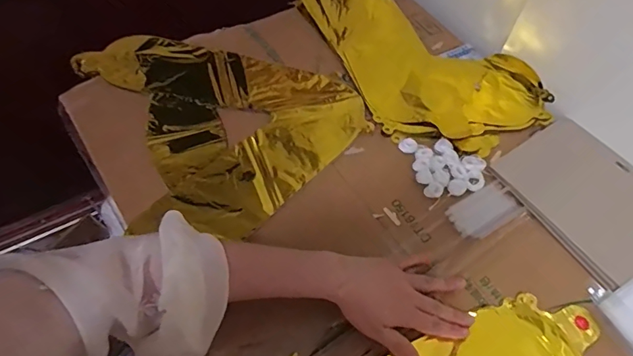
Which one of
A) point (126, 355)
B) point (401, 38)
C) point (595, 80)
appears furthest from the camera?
point (126, 355)

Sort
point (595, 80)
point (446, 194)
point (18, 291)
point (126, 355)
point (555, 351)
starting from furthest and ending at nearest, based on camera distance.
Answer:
point (126, 355) → point (595, 80) → point (446, 194) → point (555, 351) → point (18, 291)

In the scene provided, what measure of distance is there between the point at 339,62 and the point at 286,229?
306mm

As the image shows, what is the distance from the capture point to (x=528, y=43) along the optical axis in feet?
2.152

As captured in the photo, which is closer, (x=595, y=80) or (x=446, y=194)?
(x=446, y=194)

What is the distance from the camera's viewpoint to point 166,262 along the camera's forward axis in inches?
15.42

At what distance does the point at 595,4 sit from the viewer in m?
0.583

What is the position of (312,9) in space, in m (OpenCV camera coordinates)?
(-0.006, -0.285, 0.773)

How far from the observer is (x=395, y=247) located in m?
0.537

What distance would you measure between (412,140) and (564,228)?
0.887 ft

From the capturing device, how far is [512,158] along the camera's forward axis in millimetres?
705

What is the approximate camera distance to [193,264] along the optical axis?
0.392 m

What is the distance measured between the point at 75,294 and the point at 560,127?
64.8 centimetres

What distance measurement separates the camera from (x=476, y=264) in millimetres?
528

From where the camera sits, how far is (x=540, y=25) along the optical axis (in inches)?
24.95

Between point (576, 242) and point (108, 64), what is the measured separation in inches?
28.55

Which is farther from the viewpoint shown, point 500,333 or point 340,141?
point 340,141

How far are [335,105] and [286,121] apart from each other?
77mm

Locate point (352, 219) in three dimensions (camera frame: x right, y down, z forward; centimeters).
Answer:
(4.3, 5.0, 55.1)

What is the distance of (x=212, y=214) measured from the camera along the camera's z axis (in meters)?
0.546

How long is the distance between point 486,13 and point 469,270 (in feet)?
1.507

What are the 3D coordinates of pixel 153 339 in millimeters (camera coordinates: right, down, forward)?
(-147, 146, 413)

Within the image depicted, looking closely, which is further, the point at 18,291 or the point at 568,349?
the point at 568,349
